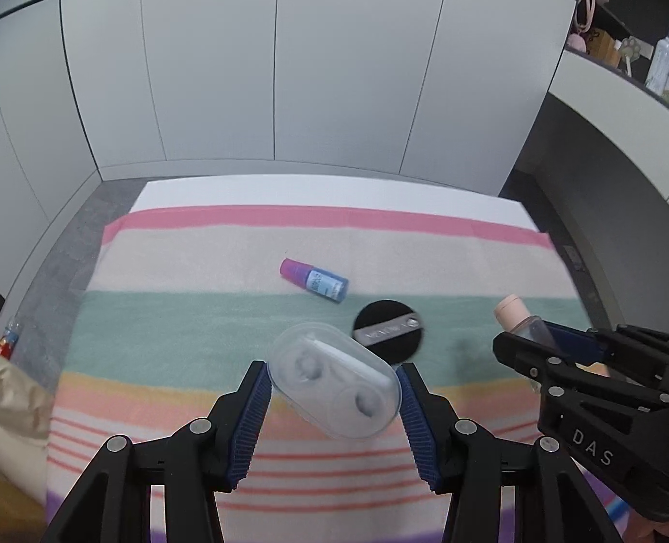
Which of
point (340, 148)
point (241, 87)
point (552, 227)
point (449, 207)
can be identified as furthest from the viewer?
point (552, 227)

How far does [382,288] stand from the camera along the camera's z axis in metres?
0.255

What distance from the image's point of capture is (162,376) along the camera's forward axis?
0.599 ft

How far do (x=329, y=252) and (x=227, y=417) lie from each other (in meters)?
0.210

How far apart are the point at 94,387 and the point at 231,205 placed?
22.8 cm

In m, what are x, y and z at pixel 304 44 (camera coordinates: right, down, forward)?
(-0.088, -0.693, 0.704)

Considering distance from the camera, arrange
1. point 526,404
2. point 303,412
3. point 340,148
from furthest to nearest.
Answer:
point 340,148 > point 526,404 > point 303,412

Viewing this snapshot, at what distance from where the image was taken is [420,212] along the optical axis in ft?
1.080

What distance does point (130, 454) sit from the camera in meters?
0.053

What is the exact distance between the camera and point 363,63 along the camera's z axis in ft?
2.446

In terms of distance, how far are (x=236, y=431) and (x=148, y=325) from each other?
0.184 m

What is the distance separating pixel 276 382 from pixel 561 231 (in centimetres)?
162.5

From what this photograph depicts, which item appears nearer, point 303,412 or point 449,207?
point 303,412

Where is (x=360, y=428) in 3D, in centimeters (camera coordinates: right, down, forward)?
(1.0, 5.8, 10.0)

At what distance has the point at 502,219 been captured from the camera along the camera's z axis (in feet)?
1.147

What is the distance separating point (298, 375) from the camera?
10.9 centimetres

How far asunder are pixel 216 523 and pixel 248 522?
0.454 ft

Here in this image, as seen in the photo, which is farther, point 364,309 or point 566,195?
point 566,195

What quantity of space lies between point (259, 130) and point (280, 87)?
0.611 feet

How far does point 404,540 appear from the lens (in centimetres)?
12.9

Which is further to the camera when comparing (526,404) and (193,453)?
(526,404)

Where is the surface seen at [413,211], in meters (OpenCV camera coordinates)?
(0.090, -0.070, 0.329)

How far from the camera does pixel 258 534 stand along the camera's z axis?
0.125 metres
